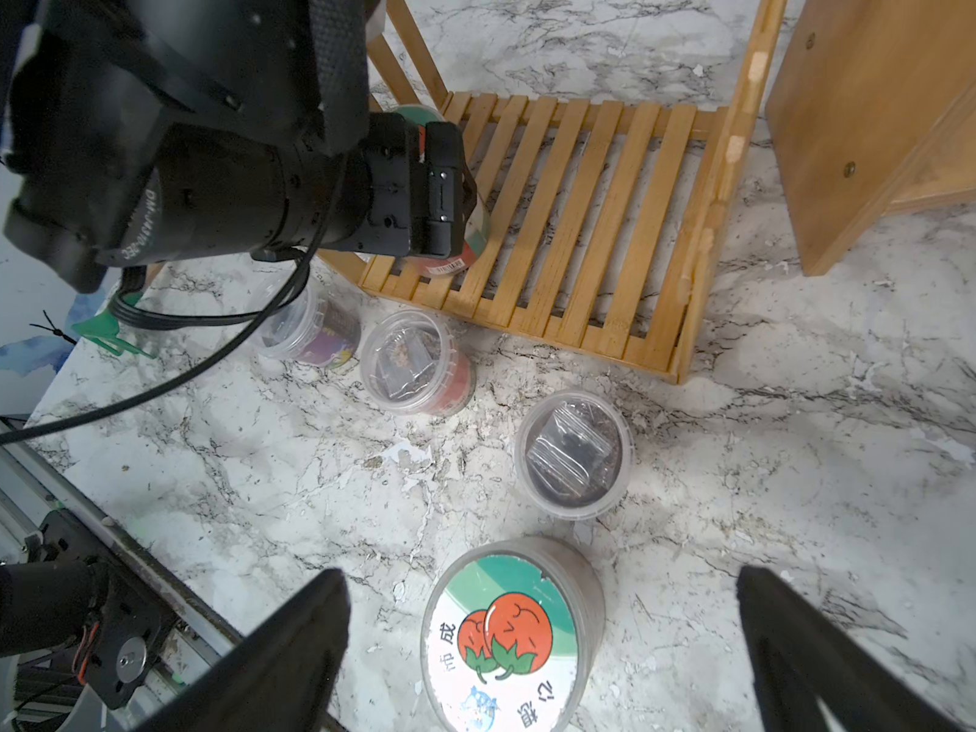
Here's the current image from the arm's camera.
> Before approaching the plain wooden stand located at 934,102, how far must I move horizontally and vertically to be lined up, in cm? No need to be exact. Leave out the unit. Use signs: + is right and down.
(17, -10)
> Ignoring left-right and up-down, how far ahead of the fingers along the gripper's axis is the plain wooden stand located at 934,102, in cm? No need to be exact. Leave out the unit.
14
